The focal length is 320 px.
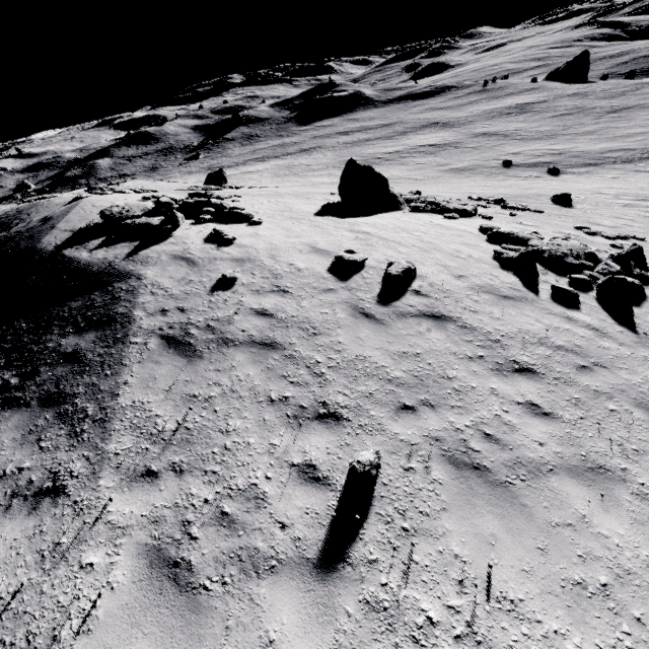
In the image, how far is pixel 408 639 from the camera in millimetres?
3336

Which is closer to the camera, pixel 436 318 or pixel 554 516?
pixel 554 516

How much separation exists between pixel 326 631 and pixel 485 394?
4399 millimetres

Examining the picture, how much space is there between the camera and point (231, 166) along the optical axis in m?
75.4

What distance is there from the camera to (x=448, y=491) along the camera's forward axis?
4586mm

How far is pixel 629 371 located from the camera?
22.5ft

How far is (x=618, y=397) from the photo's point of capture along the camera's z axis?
6242mm

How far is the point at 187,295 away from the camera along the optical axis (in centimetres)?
826

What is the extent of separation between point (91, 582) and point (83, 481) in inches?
58.4

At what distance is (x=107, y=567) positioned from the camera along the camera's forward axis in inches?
148

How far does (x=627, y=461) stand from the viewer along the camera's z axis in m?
5.10

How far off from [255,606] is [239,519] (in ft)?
3.14

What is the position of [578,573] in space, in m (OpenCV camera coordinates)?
(3.01, 2.95, 3.84)

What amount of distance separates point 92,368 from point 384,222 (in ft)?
39.3

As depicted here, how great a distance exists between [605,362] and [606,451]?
8.86ft

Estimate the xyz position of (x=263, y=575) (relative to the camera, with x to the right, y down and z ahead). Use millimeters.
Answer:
(-709, 2902, 3752)

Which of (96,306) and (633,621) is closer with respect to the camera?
(633,621)

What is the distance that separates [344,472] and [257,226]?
34.0ft

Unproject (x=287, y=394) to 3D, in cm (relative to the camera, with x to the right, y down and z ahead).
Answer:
(-67, 128, 589)

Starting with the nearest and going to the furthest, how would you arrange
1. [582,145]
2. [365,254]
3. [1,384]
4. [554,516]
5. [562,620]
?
[562,620], [554,516], [1,384], [365,254], [582,145]

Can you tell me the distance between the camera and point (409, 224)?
14258 millimetres

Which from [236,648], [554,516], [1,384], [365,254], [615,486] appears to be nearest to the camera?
[236,648]

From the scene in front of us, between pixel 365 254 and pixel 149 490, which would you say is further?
pixel 365 254
